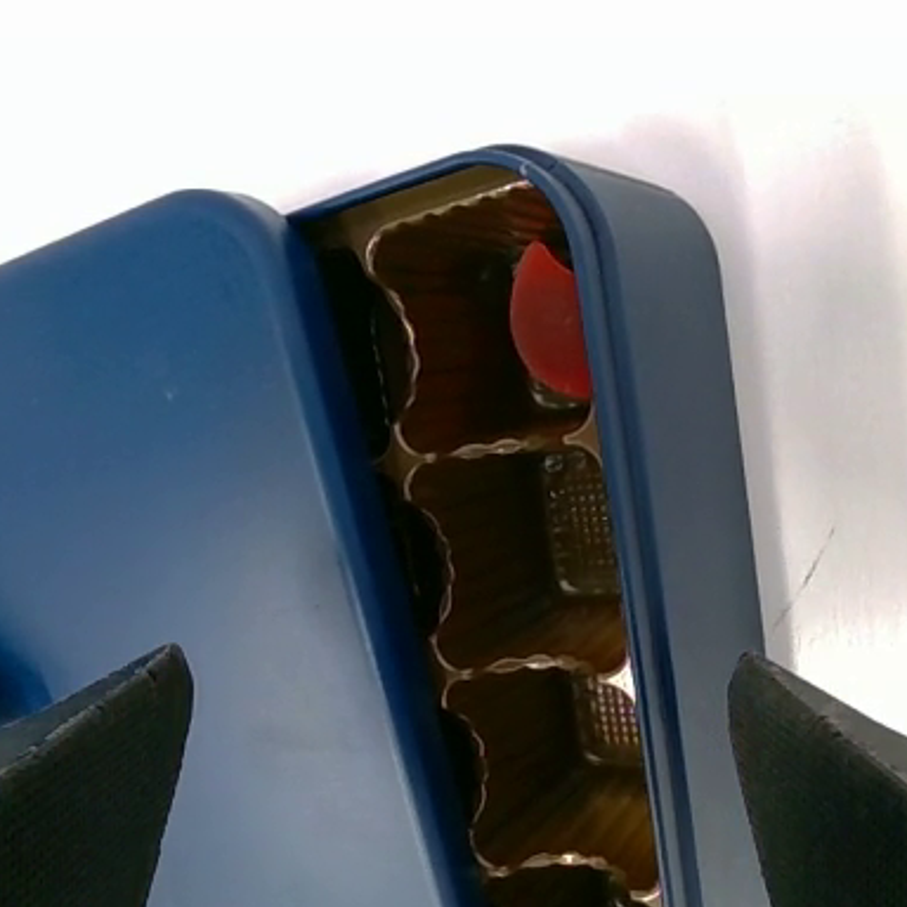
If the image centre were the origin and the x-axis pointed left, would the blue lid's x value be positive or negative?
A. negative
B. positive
B
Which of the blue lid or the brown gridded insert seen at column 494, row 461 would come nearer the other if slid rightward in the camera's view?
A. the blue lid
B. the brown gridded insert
A
